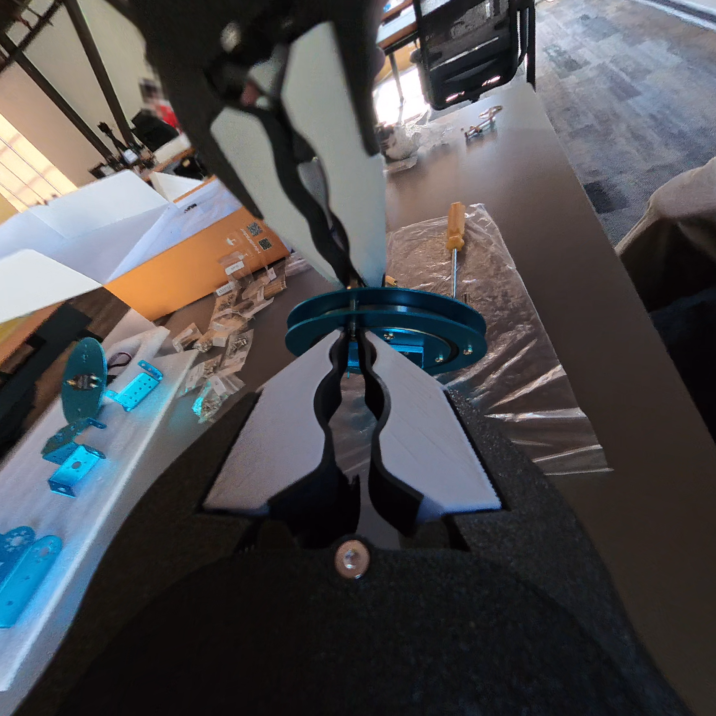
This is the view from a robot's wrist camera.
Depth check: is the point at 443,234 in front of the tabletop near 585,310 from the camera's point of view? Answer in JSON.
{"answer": false}
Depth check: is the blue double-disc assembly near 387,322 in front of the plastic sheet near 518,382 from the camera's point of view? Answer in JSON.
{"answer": true}
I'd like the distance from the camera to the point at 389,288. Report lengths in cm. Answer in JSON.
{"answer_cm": 14.1}
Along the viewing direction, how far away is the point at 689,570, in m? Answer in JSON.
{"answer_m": 0.128}
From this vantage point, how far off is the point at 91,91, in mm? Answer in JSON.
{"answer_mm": 4810}
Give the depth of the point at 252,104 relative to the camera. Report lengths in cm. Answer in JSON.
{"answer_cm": 12.8}
